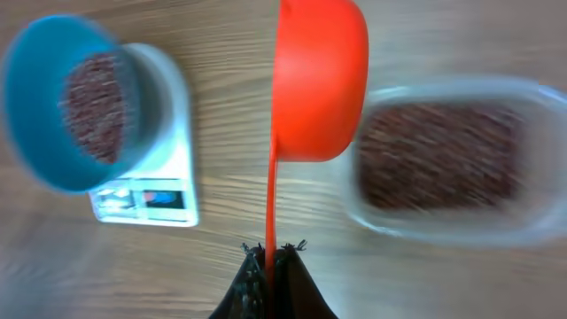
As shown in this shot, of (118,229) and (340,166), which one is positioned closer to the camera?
(340,166)

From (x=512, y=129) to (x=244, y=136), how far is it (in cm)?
25.3

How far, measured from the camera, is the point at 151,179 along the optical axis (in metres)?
0.347

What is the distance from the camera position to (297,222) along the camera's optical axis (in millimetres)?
323

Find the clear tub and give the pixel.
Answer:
[443, 225]

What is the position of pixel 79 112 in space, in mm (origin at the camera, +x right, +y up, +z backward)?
(-230, 52, -325)

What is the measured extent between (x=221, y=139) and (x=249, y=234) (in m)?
0.117

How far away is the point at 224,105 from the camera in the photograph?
1.091 feet

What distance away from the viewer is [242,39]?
318 millimetres

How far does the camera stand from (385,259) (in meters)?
0.299

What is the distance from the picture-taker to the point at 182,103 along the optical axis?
1.058ft

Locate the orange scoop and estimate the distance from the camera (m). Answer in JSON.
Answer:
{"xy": [319, 80], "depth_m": 0.092}

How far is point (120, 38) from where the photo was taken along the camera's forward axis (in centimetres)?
36.5

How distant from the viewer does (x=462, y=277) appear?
0.279m

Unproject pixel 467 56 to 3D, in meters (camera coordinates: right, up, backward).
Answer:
(0.168, 0.092, -0.257)

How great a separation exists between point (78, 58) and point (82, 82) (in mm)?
26

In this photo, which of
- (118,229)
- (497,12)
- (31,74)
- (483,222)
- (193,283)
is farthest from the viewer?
(118,229)

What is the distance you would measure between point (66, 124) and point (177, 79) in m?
0.142

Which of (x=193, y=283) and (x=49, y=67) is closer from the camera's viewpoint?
(x=49, y=67)
